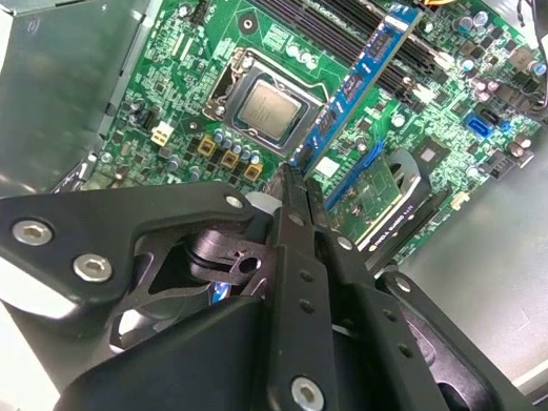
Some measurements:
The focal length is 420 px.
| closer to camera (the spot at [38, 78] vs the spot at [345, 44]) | the spot at [38, 78] |
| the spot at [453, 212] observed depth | 31.3 cm |
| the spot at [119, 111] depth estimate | 28.3 cm |
